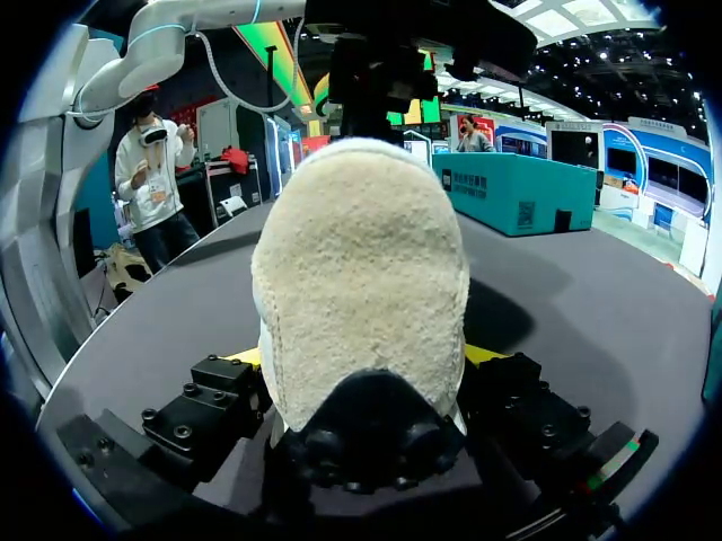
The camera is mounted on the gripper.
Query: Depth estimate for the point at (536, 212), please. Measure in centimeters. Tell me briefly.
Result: Estimated at 33.4 centimetres.
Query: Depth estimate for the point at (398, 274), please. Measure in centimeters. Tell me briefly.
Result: Estimated at 6.3 centimetres.
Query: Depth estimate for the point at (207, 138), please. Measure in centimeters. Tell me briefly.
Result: Estimated at 371.7 centimetres.
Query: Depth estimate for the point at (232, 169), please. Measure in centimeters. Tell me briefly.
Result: Estimated at 192.7 centimetres.
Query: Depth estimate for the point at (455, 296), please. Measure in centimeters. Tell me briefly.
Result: Estimated at 6.6 centimetres.
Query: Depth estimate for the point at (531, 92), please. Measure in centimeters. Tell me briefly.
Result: Estimated at 436.5 centimetres.
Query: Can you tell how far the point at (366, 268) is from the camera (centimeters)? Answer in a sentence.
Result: The depth is 6.3 centimetres.
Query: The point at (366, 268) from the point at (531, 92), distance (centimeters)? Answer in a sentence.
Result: It's about 818.6 centimetres.
